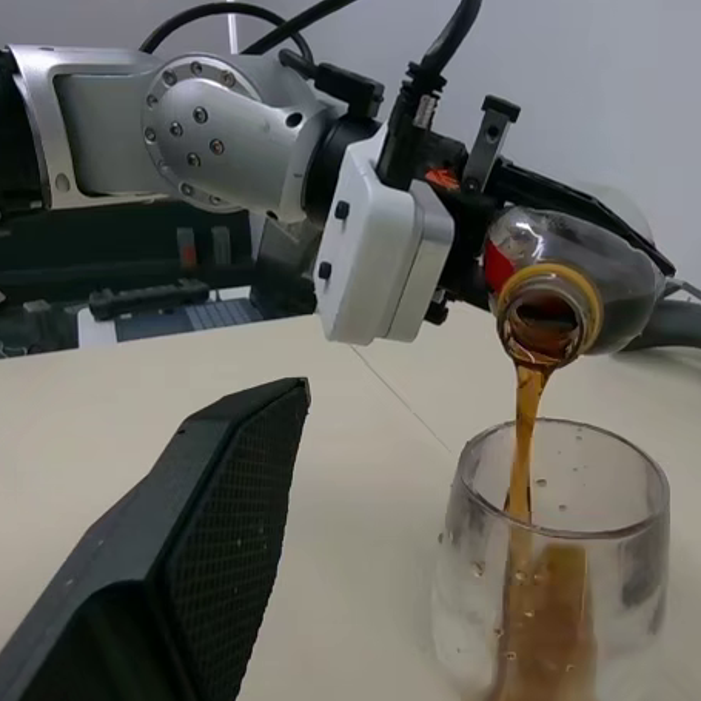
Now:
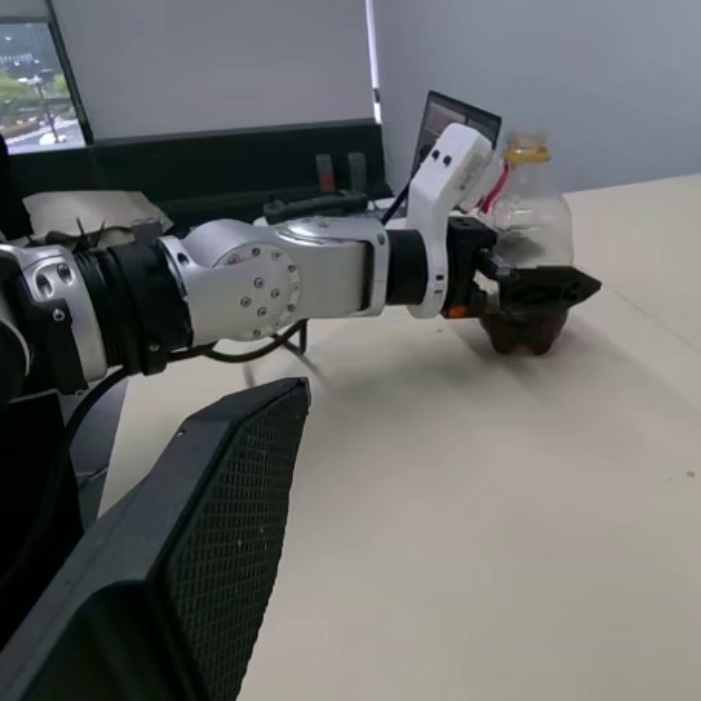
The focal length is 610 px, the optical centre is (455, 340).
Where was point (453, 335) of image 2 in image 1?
hidden
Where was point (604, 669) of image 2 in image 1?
out of view
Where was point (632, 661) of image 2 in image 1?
out of view
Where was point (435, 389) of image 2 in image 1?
hidden
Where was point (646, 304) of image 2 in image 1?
[464, 407]
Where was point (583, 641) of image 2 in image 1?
out of view
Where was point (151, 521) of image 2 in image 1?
on the gripper
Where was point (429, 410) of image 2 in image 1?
hidden
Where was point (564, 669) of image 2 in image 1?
out of view
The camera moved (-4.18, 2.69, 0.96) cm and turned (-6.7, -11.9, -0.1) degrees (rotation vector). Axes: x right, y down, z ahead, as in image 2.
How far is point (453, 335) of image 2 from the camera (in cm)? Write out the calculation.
In image 1: hidden, so can't triangulate
Depth: about 47.3 cm
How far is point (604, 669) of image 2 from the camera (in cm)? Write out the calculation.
In image 1: out of view, so can't triangulate
Depth: about 24.3 cm
